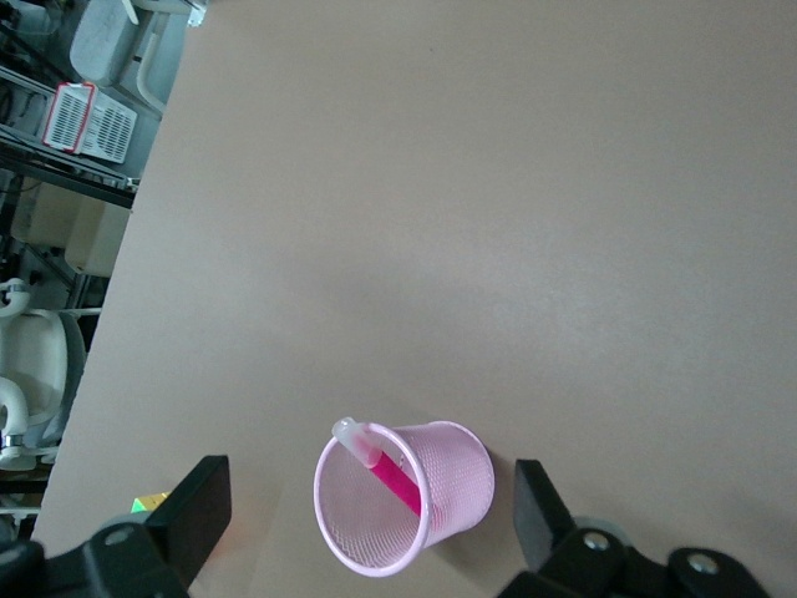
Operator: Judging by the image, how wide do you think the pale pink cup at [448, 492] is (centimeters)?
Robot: About 8.4 cm across.
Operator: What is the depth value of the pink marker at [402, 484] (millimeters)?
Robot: Approximately 337 mm.
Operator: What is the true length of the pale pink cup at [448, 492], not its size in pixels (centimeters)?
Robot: Maybe 12.8 cm.
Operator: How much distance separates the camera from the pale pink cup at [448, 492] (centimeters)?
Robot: Somewhere near 30.7 cm.
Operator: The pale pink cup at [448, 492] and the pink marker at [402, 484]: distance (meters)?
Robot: 0.042 m
